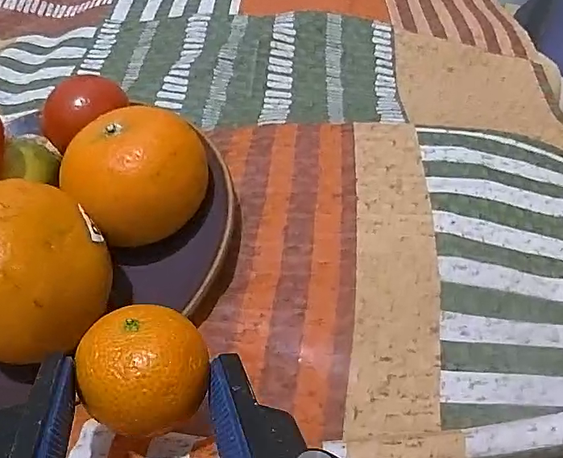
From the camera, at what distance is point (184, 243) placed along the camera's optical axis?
0.20m

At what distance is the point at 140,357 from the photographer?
0.342 ft

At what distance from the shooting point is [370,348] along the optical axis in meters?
0.17

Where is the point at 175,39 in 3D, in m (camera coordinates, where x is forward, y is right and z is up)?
(0.337, -0.071, 0.138)

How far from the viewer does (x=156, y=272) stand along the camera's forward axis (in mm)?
192

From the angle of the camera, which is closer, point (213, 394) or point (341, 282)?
point (213, 394)

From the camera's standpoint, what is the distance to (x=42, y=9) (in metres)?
0.37

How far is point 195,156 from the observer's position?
0.20 meters

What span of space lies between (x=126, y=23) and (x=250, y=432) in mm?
350

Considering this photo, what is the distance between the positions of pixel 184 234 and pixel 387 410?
0.11 metres

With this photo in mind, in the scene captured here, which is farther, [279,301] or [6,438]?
[279,301]

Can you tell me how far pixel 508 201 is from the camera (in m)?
0.23

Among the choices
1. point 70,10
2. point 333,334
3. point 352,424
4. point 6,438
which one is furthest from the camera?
point 70,10

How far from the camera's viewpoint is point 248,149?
0.26m

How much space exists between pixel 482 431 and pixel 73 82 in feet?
0.77

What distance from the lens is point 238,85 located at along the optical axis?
1.014 ft

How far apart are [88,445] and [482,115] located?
0.28 metres

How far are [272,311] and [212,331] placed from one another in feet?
0.08

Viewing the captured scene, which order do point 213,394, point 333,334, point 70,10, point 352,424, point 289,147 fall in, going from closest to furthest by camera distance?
point 213,394 → point 352,424 → point 333,334 → point 289,147 → point 70,10

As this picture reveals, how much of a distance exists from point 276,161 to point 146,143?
0.261ft

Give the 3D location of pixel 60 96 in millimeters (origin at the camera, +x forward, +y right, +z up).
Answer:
(227, -108, 68)

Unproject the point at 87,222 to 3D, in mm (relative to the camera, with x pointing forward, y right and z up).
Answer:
(168, -69, 3)
